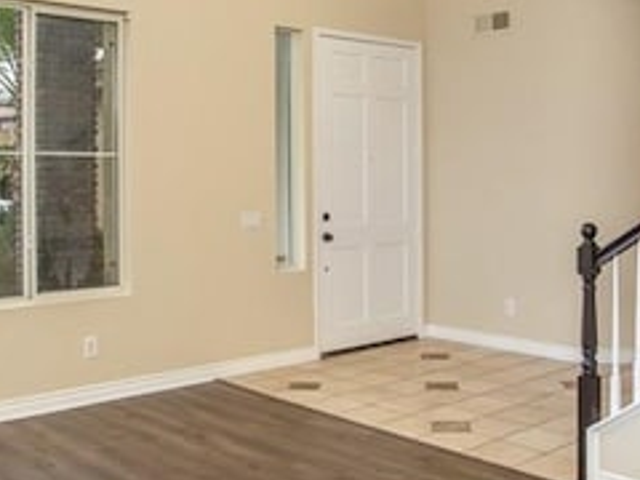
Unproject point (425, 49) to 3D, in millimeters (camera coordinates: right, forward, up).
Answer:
(917, 6991, 1649)

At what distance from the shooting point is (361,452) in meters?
4.30

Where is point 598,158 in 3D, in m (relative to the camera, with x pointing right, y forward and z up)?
(2.08, 6.00, 0.61)

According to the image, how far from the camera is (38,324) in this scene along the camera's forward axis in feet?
16.7

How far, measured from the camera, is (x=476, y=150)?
6703mm

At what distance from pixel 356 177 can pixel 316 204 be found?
0.47 meters

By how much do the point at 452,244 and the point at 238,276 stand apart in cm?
196

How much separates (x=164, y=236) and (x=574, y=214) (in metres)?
2.98

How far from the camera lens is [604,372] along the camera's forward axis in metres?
5.65

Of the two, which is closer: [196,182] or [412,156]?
[196,182]

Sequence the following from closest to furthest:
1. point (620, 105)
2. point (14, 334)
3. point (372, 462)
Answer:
point (372, 462) → point (14, 334) → point (620, 105)

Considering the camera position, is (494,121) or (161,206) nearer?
(161,206)

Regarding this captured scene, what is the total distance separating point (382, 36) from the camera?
669 centimetres

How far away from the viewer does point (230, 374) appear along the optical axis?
589cm

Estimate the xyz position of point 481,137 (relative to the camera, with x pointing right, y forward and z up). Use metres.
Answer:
(1.33, 6.66, 0.85)

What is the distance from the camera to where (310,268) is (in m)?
6.31

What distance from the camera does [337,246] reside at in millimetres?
6474

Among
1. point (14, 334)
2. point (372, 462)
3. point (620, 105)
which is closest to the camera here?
point (372, 462)

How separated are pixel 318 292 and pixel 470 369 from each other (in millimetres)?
1277

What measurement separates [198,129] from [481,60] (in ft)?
8.03

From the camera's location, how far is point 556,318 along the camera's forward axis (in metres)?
6.23

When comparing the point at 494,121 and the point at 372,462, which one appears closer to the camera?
the point at 372,462

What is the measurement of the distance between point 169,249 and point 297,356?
4.40 feet
